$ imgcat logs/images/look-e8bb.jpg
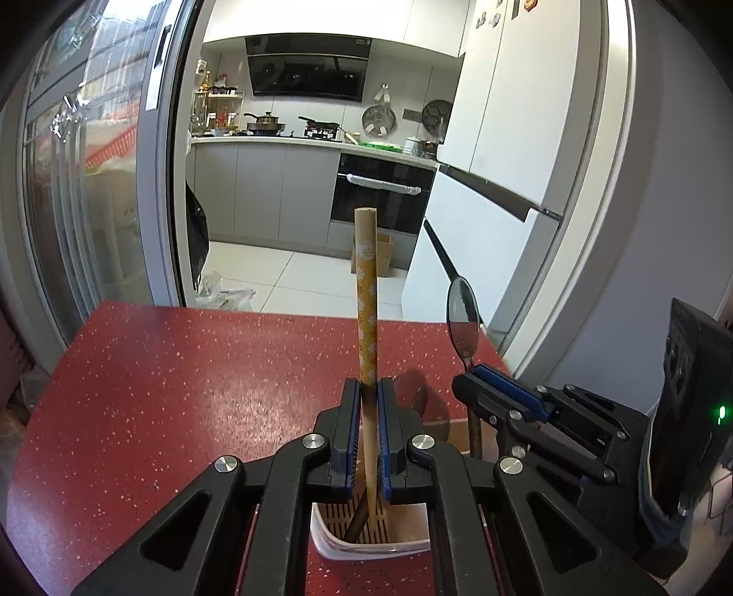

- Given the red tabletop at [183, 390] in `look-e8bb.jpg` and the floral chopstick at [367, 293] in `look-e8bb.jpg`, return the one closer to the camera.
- the floral chopstick
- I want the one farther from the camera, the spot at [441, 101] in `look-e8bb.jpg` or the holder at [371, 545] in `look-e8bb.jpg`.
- the spot at [441, 101] in `look-e8bb.jpg`
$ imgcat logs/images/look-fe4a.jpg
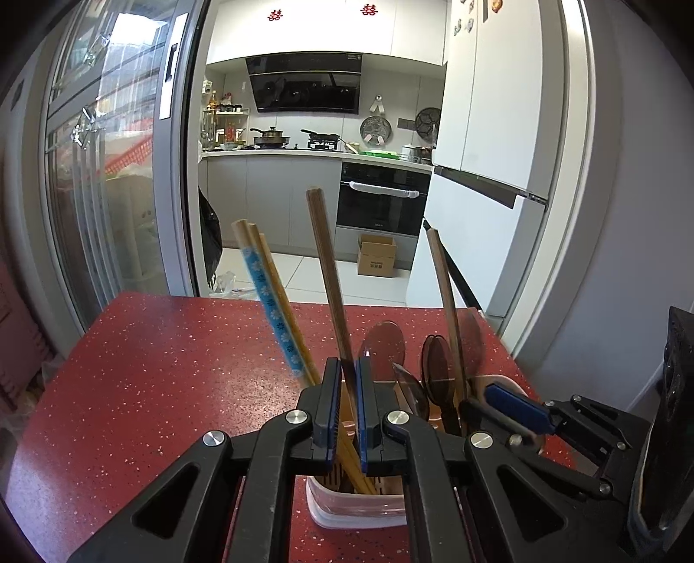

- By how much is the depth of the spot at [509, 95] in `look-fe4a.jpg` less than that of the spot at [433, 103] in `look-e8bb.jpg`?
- 1266 mm
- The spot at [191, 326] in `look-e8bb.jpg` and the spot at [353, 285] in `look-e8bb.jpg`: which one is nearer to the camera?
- the spot at [191, 326] in `look-e8bb.jpg`
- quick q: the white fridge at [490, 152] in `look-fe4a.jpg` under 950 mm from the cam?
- yes
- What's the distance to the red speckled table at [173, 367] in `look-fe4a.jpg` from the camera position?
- around 296 mm
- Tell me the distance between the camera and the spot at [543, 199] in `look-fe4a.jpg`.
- around 395 mm
